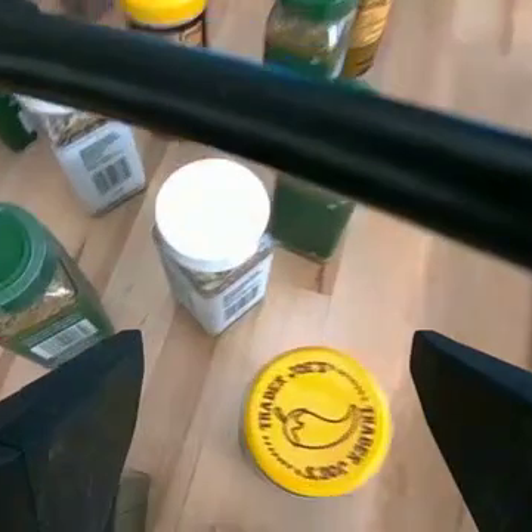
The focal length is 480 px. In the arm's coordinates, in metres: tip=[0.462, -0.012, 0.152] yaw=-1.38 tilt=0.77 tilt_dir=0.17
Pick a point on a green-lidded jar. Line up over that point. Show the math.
Green-lidded jar: pixel (8, 275)
Going straight down, the gripper lands at: (246, 423)
Offset right in the image ~ -0.093 m
Offset up in the image ~ 0.040 m
Image right, in the arm's axes = (cos(yaw), sin(yaw)) = (cos(-1.38), sin(-1.38)) = (0.190, -0.982)
Image up, in the arm's axes = (-sin(yaw), cos(yaw)) = (0.982, 0.190)
Move = offset right * image right + offset up * image up = -0.093 * (0.190, -0.982) + 0.040 * (0.982, 0.190) = (0.022, 0.099) m
Goal = tip + move = (0.462, -0.012) + (0.022, 0.099) = (0.484, 0.087) m
Distance to move = sqrt(0.022**2 + 0.099**2) = 0.101 m
Lined up before moving (within 0.02 m)? 0.101 >= 0.02, so no
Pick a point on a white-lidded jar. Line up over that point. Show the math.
White-lidded jar: pixel (212, 212)
Going straight down, the gripper lands at: (246, 423)
Offset right in the image ~ -0.018 m
Offset up in the image ~ 0.068 m
Image right, in the arm's axes = (cos(yaw), sin(yaw)) = (cos(-1.38), sin(-1.38)) = (0.190, -0.982)
Image up, in the arm's axes = (-sin(yaw), cos(yaw)) = (0.982, 0.190)
Move = offset right * image right + offset up * image up = -0.018 * (0.190, -0.982) + 0.068 * (0.982, 0.190) = (0.063, 0.031) m
Goal = tip + move = (0.462, -0.012) + (0.063, 0.031) = (0.525, 0.019) m
Distance to move = sqrt(0.063**2 + 0.031**2) = 0.070 m
Lined up before moving (within 0.02 m)? 0.070 >= 0.02, so no
